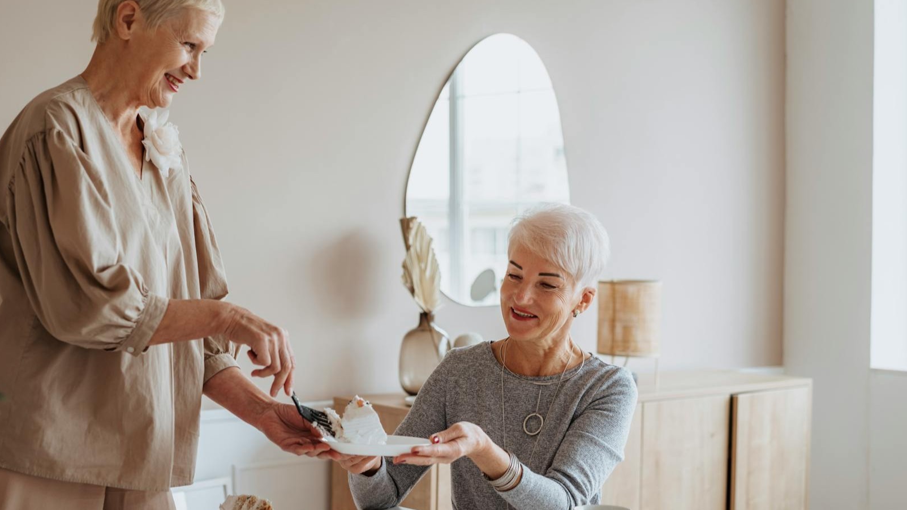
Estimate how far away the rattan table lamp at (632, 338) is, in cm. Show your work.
Opposite edges: (658, 281), (655, 388)
True size: about 35.5 cm
Size in the image = sqrt((658 - 655)^2 + (388 - 281)^2) = 107 px
Focal length: about 970 px
Distance from the camera = focal length * true size / size in the image = 970 * 35.5 / 107 = 321.8 cm
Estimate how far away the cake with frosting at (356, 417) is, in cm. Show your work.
Opposite edges: (356, 395), (379, 444)
True size: about 8.9 cm
Size in the image = sqrt((379 - 356)^2 + (444 - 395)^2) = 54 px
Distance from the camera = focal length * true size / size in the image = 970 * 8.9 / 54 = 159.9 cm
